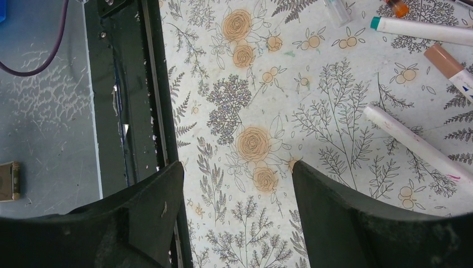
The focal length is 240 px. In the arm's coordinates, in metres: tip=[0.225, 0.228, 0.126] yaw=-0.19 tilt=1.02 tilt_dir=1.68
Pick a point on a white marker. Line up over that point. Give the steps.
White marker: at (418, 145)
Spot straight below the gripper: (287, 162)
Gap right in the image: about 0.116 m
Gap up in the image: about 0.015 m
Image right, in the arm's axes = (cos(yaw), sin(yaw)) = (cos(-0.19), sin(-0.19)) = (0.982, -0.189)
Image up, in the arm's axes = (-sin(yaw), cos(yaw)) = (0.189, 0.982)
Move = gap right * image right + gap up * image up = 0.116 * (0.982, -0.189) + 0.015 * (0.189, 0.982) = (0.117, -0.007) m
Target = tip + move = (0.225, 0.228) + (0.117, -0.007) = (0.342, 0.221) m
Distance to move = sqrt(0.117^2 + (-0.007)^2) = 0.117 m
Lined up before the move (within 0.02 m)? 0.117 >= 0.02, so no
